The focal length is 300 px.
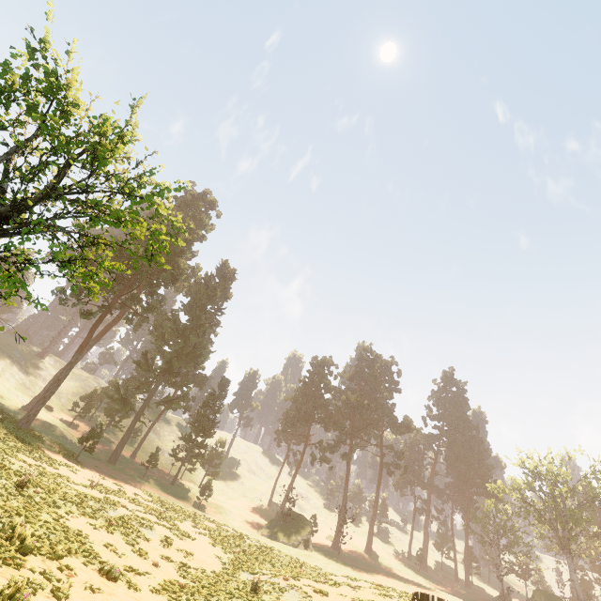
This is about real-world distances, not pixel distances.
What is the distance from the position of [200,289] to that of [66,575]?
135ft

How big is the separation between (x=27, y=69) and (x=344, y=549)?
64.8 m

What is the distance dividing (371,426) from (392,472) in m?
8.63

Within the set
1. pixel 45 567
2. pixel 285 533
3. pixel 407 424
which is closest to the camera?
pixel 45 567

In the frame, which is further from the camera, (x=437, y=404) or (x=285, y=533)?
(x=437, y=404)

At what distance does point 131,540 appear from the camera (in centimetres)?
1524

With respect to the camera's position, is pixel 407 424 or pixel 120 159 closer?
pixel 120 159

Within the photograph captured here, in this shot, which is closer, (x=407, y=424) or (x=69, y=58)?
(x=69, y=58)

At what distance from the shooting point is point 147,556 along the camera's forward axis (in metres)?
14.3

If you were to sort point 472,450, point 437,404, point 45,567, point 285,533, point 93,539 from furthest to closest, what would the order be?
point 437,404 → point 472,450 → point 285,533 → point 93,539 → point 45,567

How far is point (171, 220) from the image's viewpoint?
27.8ft

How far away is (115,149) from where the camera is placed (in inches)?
238

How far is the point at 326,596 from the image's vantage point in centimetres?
1558

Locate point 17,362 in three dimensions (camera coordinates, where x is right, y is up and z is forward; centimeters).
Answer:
(-5100, -1108, 5412)

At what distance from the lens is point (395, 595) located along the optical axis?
2006cm

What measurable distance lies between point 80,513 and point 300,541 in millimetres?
31411

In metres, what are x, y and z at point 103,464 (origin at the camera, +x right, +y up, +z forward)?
(-22.73, -18.93, 34.72)

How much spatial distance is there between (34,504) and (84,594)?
20.4 feet

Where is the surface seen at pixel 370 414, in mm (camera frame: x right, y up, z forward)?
(13860, -22603, 59531)

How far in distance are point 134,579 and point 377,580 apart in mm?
34569

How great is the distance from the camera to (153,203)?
701 cm

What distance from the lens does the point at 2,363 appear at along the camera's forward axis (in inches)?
1928

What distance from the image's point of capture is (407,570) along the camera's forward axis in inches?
2060
